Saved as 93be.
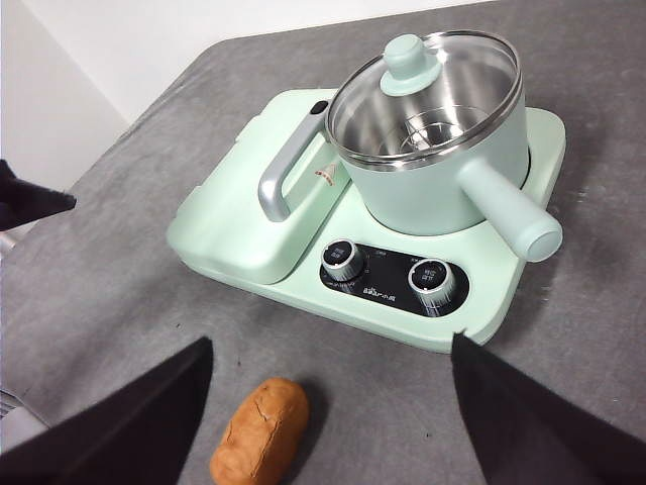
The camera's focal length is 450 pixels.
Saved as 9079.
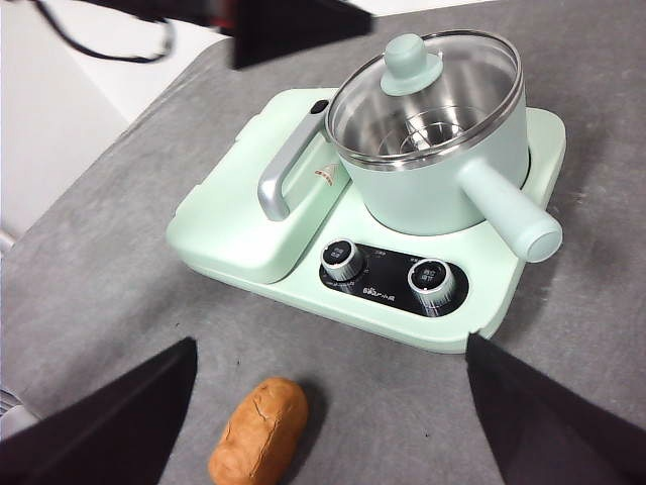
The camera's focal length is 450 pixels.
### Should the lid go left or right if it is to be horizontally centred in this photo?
Left.

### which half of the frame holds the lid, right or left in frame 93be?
Right.

